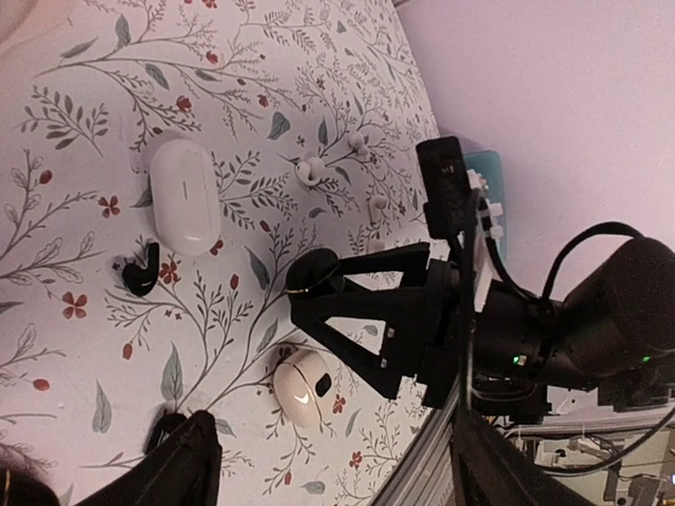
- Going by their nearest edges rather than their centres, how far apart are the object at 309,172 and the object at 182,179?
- 0.098 m.
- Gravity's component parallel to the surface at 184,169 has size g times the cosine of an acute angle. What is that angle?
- 83°.
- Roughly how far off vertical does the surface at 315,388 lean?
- 89°.
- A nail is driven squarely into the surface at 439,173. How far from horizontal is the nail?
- 18°.
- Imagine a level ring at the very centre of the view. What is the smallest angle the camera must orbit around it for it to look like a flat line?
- 36°.
